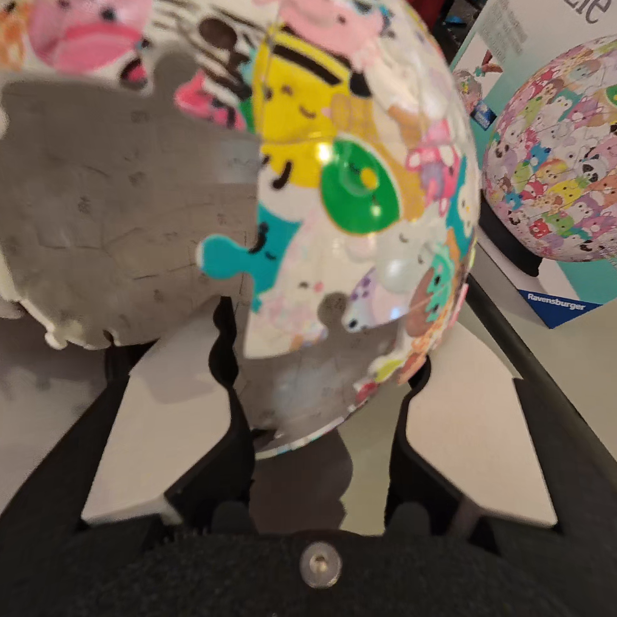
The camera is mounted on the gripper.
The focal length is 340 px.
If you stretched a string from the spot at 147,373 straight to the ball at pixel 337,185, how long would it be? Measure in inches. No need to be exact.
Roughly 3 inches in a straight line.
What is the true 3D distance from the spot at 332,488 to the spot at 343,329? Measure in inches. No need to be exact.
That's roughly 4 inches.
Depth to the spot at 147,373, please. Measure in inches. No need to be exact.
That's 3 inches.
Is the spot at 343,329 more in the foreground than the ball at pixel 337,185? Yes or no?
No
